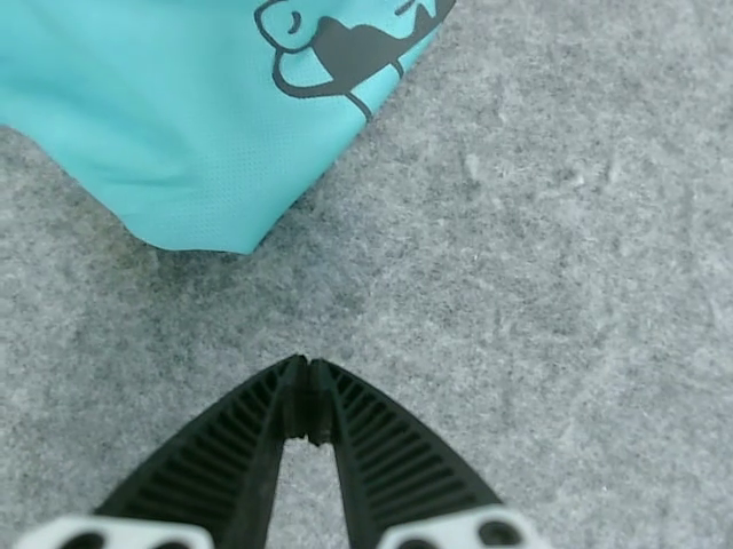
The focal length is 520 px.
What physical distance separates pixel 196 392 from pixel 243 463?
0.097 meters

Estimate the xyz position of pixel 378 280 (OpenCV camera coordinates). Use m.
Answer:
(0.007, 0.005, 0.190)

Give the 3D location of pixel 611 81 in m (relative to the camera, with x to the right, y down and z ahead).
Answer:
(0.099, -0.074, 0.207)

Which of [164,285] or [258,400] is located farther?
[164,285]

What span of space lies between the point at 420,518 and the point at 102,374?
14.3 cm

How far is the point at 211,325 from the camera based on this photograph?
186mm

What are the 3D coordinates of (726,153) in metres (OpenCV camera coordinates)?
(0.141, -0.044, 0.200)

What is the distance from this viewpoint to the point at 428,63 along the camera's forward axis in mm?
210

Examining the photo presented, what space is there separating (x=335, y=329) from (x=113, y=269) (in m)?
0.084

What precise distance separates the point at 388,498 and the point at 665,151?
0.595 feet

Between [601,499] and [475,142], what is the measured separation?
0.134m

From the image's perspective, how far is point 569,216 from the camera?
0.195 metres

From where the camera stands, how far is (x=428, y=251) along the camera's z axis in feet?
0.631

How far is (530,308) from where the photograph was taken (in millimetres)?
187

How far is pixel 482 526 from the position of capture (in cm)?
7.4

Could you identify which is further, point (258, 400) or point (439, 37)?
point (439, 37)

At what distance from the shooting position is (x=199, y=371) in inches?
7.20

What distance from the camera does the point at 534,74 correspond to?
20.8cm

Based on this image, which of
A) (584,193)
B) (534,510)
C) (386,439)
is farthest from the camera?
(584,193)

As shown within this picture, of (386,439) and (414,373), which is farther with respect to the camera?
(414,373)

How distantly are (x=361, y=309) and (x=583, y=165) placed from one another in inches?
4.00

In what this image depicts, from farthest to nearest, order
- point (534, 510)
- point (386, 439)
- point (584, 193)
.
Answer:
point (584, 193) > point (534, 510) > point (386, 439)

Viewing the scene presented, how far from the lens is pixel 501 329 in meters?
0.186
